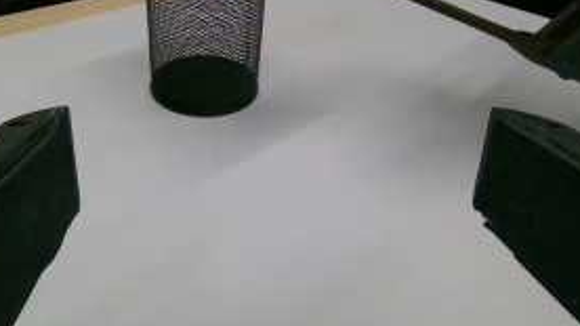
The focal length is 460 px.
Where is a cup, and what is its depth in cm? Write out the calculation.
Location: (215, 76)
Endpoints: (148, 27), (261, 27)
Size in the image = 261 - 148 = 113 px
Physical size: about 7.6 cm
Depth = focal length * physical size / size in the image = 460 * 7.6 / 113 = 30.9 cm
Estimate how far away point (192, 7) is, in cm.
27.9
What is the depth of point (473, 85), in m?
0.39
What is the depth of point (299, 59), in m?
0.41
